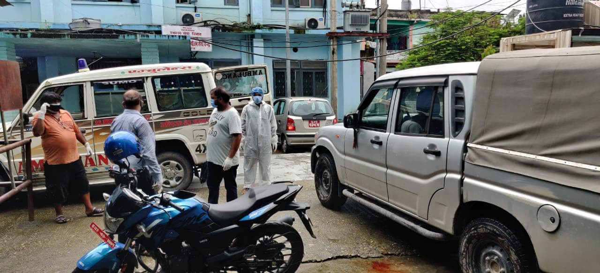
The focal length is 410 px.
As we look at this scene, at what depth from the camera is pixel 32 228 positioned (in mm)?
5160

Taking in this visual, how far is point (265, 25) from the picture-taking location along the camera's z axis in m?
16.2

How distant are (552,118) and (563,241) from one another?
2.52 feet

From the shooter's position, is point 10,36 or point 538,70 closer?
point 538,70

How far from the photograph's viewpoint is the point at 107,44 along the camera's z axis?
14000 mm

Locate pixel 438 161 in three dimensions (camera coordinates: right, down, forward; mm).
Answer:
(1175, 211, 3520)

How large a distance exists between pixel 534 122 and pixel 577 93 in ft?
1.13

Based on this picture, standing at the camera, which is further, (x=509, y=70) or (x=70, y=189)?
(x=70, y=189)

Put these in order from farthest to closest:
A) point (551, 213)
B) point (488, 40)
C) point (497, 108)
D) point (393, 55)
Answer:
point (393, 55) → point (488, 40) → point (497, 108) → point (551, 213)

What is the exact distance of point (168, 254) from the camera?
3.15 meters

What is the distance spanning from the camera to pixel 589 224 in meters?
2.33

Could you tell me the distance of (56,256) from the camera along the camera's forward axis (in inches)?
169

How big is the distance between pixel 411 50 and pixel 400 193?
1708 cm

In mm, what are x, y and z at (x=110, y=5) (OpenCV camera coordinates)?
(-6860, -4761, 15000)

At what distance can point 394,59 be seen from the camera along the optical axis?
25.5m

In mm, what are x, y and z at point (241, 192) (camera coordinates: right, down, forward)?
(-955, 913, 6770)

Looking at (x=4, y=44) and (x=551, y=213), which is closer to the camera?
(x=551, y=213)

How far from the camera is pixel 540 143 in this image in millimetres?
2729

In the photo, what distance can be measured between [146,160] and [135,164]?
5.2 inches

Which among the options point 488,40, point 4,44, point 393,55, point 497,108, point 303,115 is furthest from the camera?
point 393,55

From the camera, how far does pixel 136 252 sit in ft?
10.1

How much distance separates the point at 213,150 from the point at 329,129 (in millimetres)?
1676

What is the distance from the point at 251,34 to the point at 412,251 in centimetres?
1356
